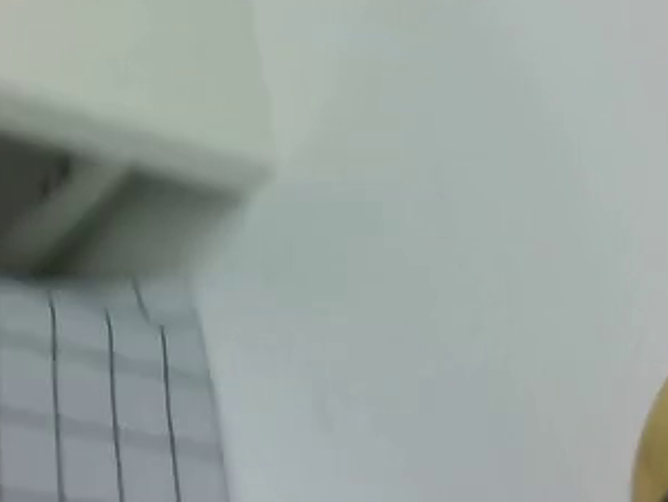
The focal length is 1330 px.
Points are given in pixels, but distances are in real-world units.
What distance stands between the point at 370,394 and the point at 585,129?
19.6 cm

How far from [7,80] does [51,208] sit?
13.8 centimetres

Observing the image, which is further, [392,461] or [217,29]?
[217,29]

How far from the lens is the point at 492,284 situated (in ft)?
2.187

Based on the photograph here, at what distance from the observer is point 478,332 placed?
2.197ft

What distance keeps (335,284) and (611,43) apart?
0.228 meters

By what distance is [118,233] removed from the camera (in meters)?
0.906

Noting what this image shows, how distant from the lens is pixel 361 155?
77.1cm

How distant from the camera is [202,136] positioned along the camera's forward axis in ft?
2.708

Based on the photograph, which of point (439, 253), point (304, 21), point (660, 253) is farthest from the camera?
point (304, 21)

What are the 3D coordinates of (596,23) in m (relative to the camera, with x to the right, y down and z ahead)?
(0.121, -0.106, 0.631)

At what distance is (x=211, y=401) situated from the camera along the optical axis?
0.862 m

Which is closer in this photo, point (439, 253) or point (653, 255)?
point (653, 255)

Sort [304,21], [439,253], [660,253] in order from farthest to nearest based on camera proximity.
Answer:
[304,21] → [439,253] → [660,253]

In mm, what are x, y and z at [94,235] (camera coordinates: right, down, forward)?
(-164, -10, 905)

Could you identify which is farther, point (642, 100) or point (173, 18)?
point (173, 18)

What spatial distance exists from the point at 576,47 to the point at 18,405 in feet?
1.222

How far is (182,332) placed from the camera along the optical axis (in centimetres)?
87.8

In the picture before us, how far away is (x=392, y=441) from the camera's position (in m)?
0.714

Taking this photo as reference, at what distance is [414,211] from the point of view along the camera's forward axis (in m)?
0.724

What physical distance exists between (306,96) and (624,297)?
0.294 m

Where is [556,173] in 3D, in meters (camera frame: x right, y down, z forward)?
(0.104, -0.037, 0.640)

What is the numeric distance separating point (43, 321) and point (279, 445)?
0.537 feet
